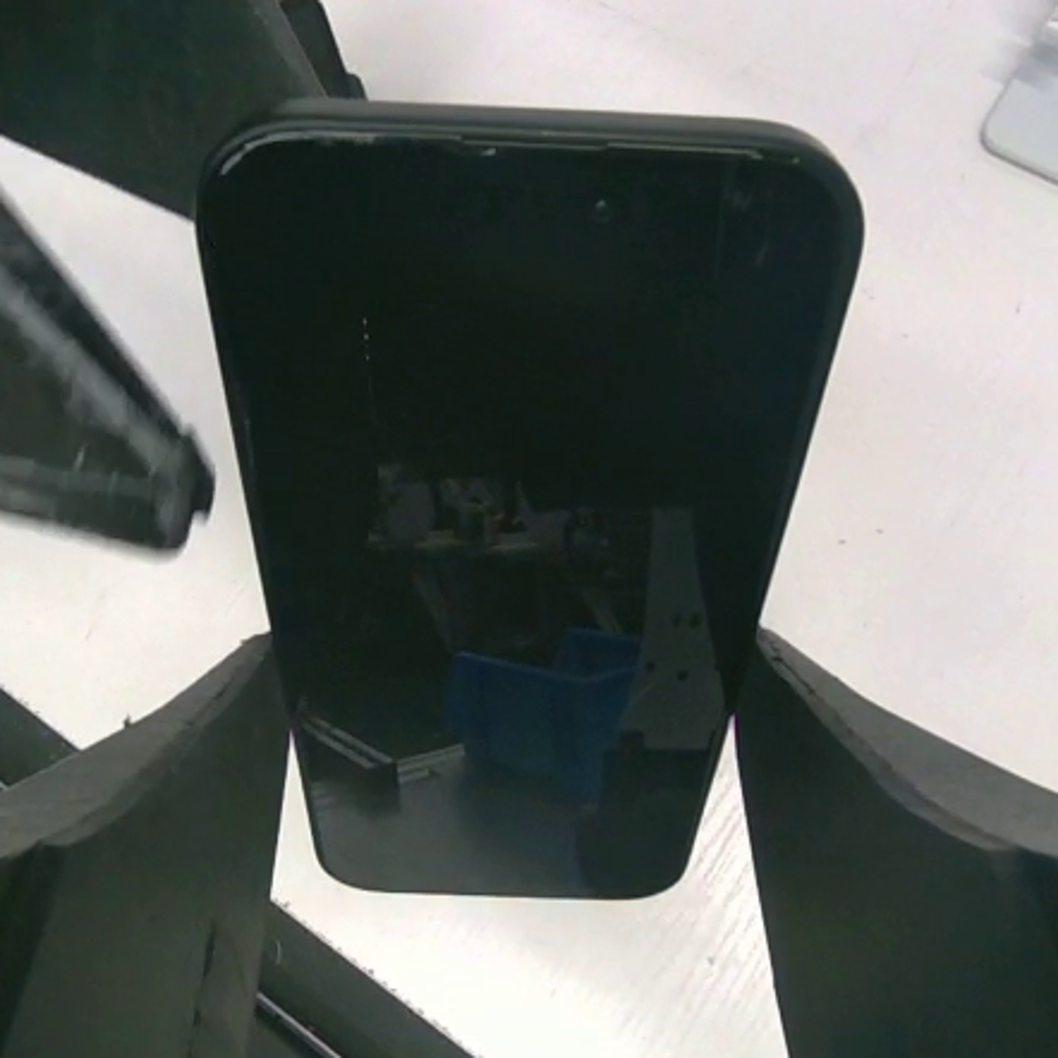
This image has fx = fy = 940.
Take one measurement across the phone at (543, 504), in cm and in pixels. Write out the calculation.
Actual size ≈ 6.9 cm
Endpoints: (247, 489), (785, 517)
Size in pixels = √((785 − 247)² + (517 − 489)²) = 539 px
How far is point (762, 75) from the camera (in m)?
0.459
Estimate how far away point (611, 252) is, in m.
0.098
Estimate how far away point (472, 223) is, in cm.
9.6
